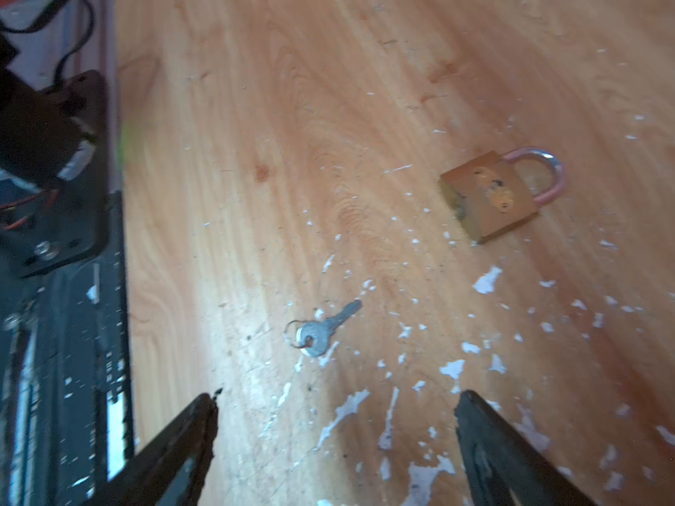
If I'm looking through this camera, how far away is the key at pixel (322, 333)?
176 millimeters.
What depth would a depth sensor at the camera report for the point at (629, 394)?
148 millimeters.
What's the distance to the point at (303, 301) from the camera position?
185 millimeters.
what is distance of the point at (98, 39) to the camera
314 millimeters.
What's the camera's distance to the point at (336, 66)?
252 millimeters.
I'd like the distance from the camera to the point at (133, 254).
214 millimeters.
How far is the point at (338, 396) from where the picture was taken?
165 millimeters.
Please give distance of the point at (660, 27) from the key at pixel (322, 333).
341 millimeters.
